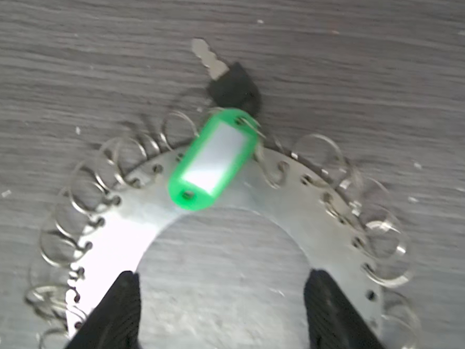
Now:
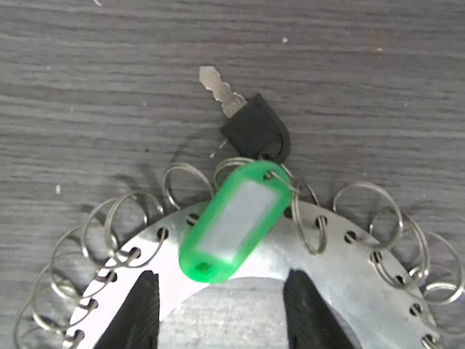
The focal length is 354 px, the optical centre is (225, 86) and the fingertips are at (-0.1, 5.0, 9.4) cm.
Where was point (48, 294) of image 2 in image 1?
[65, 213]
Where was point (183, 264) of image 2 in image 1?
[171, 192]
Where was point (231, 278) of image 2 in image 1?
[210, 207]
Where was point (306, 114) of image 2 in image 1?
[274, 80]
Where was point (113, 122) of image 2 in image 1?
[123, 80]
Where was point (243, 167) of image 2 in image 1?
[219, 113]
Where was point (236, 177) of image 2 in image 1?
[213, 121]
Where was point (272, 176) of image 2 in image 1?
[242, 122]
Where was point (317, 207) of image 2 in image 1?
[280, 154]
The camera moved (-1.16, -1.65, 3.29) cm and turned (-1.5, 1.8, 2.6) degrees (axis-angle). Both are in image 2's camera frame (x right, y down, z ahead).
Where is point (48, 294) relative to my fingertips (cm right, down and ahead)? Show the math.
Match in image 1: (65, 213)
Lens distortion: small
Corrected for the turn = (65, 213) rotated by (1.5, -1.8, -2.6) degrees = (59, 212)
Disparity in y = 212 - 294 = -82 px
Pixels from centre = 212 - 86 = 126 px
Depth = (focal length * move down - pixels from centre * move ahead) / disparity = (354 * (-1.65) - 126 * 3.29) / (-82) = (-584.1 - 414.54) / (-82) = -998.64 / (-82) = 12.2 cm
Right of the camera ~ -6.1 cm
Down from the camera ~ 6.7 cm
Offset = (right, down, depth) - fingertips = (-6.1, 6.7, 12.2) - (-0.1, 5.0, 9.4) = (-6.0, 1.7, 2.8) cm
Is that point where the fingertips would close? no
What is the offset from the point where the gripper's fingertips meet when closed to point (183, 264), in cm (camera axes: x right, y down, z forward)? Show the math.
Match in image 1: (171, 192)
Lens distortion: small
Corrected for the turn = (171, 192) rotated by (1.5, -1.8, -2.6) degrees = (165, 185)
Disparity in y = 185 - 264 = -79 px
Pixels from centre = 185 - 86 = 99 px
Depth = (focal length * move down - pixels from centre * move ahead) / disparity = (354 * (-1.65) - 99 * 3.29) / (-79) = (-584.1 - 325.71) / (-79) = -909.81 / (-79) = 11.5 cm
Right of the camera ~ -1.4 cm
Down from the camera ~ 5.4 cm
Offset = (right, down, depth) - fingertips = (-1.4, 5.4, 11.5) - (-0.1, 5.0, 9.4) = (-1.3, 0.4, 2.1) cm
Is that point where the fingertips would close? no
